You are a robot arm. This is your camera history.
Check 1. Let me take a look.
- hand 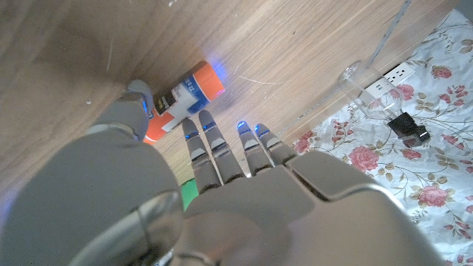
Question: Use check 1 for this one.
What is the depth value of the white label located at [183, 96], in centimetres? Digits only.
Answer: 13.7

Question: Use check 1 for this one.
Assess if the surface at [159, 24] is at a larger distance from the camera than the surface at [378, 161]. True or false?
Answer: false

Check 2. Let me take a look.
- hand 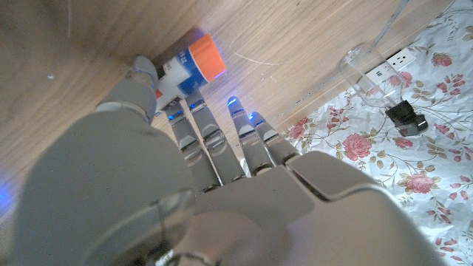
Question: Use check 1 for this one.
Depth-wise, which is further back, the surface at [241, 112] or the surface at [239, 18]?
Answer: surface at [241, 112]

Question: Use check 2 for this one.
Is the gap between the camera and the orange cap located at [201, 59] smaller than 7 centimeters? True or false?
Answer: false

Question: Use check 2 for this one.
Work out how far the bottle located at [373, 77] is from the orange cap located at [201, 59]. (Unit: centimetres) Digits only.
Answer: 33.5

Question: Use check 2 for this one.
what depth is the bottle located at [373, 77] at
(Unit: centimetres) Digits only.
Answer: 29.8

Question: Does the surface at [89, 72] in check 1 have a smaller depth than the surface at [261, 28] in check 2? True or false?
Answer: true

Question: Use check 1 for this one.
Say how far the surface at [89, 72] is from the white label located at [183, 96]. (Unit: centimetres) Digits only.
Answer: 6.1

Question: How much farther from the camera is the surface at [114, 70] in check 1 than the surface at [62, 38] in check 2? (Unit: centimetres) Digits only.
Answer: 2.5

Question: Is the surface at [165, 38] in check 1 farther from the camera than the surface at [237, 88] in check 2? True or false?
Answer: false

